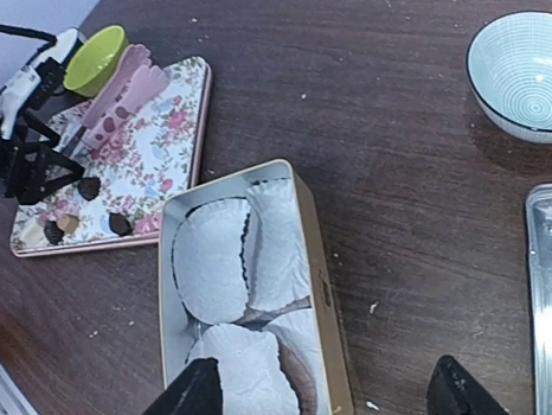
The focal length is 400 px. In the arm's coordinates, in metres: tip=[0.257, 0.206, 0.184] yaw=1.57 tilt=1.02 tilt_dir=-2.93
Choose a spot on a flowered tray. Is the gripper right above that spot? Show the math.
Flowered tray: pixel (148, 163)
Where the gripper would land: (408, 383)
Offset right in the picture ≈ -0.242 m
Offset up in the picture ≈ 0.214 m
Picture right, in the arm's axes = (cos(yaw), sin(yaw)) = (cos(1.57), sin(1.57)) = (0.001, 1.000)
Picture up, in the arm's axes = (-sin(yaw), cos(yaw)) = (-1.000, 0.001)
Move = offset right × picture right + offset up × picture up = -0.242 × (0.001, 1.000) + 0.214 × (-1.000, 0.001) = (-0.214, -0.242) m
Target = tip + move = (0.257, 0.206) + (-0.214, -0.242) = (0.043, -0.036) m
Length of the move = √((-0.214)² + (-0.242)²) = 0.323 m
Lined up (within 0.02 m)? 0.323 ≥ 0.02, so no
